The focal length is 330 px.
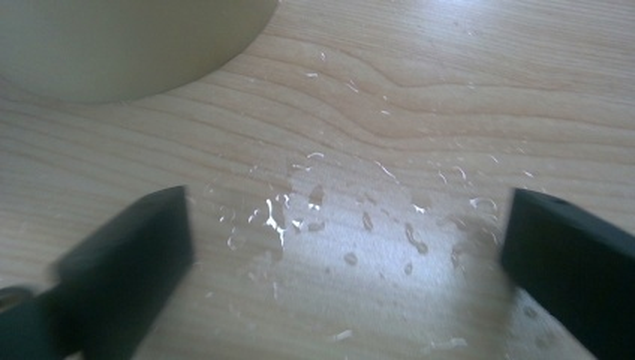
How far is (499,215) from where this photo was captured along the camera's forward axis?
0.106 metres
